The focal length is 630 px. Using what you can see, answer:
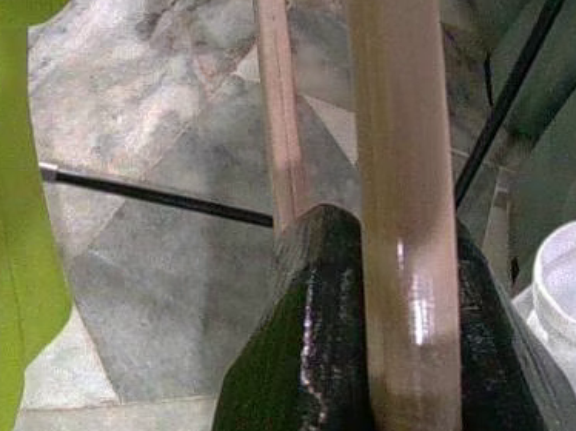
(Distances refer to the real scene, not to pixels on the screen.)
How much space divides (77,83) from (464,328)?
0.903 m

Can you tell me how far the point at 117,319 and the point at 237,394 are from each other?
2.354 feet

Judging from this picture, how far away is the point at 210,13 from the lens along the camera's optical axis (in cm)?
99.6

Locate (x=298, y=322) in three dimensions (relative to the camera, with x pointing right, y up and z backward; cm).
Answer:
(0.1, -1.1, -6.4)

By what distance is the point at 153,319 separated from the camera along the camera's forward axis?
0.752m

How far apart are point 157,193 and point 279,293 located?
779mm

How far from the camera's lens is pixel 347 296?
0.217 ft

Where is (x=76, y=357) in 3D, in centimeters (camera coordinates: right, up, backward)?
(-23.8, -16.0, -71.9)

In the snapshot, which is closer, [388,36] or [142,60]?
[388,36]

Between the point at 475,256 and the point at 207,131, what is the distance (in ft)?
2.738

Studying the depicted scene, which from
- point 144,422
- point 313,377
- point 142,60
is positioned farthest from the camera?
point 142,60

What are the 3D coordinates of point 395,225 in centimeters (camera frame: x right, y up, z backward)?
(1.1, -0.1, -6.1)

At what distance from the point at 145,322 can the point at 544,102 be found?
1.919ft

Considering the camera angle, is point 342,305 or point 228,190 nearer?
point 342,305

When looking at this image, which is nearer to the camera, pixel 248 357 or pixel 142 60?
pixel 248 357

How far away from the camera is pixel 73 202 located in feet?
2.625

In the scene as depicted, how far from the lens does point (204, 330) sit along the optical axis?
758 millimetres

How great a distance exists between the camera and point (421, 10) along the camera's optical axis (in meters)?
0.061

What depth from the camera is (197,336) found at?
754mm

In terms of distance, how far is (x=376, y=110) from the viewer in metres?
0.061

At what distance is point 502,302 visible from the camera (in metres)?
0.067

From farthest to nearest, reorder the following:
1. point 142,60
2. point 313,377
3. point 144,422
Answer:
point 142,60, point 144,422, point 313,377

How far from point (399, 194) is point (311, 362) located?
1.8 cm
